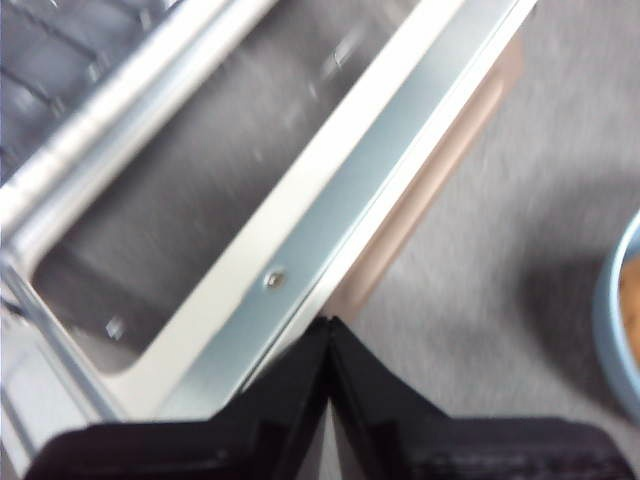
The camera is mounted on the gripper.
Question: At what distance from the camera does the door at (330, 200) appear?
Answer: ~140 millimeters.

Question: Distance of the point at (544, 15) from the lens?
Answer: ~274 millimeters.

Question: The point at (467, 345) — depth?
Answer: ~215 millimeters.

